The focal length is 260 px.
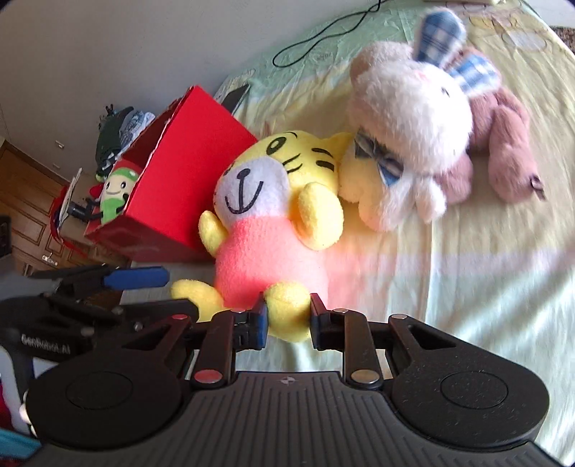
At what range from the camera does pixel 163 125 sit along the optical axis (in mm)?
365

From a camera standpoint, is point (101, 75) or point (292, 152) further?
point (101, 75)

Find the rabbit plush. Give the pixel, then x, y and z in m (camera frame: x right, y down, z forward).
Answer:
[413, 140], at (0.070, -0.052, 0.133)

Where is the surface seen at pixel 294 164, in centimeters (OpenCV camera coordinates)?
(0.3, -5.0, 19.4)

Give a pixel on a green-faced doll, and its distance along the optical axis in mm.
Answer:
(115, 194), 389 mm

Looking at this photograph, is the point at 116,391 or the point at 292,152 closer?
the point at 116,391

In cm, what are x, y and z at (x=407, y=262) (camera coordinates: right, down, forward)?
(8.6, 2.1, 18.1)

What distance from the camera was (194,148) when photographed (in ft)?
0.946

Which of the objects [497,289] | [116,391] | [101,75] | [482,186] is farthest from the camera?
[101,75]

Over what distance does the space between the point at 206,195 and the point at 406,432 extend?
0.301 metres

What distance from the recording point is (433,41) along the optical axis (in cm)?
11.4

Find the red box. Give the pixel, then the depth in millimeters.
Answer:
(180, 180), 272 millimeters

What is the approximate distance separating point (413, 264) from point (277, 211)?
0.104 metres

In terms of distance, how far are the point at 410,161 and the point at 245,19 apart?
0.640 m

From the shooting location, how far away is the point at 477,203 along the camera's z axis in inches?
6.33

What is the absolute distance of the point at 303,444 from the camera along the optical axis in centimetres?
3.7

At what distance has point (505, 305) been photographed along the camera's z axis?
0.403ft

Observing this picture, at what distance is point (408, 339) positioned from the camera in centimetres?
7.0

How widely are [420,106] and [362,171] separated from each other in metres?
0.063

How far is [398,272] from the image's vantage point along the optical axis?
0.182 meters
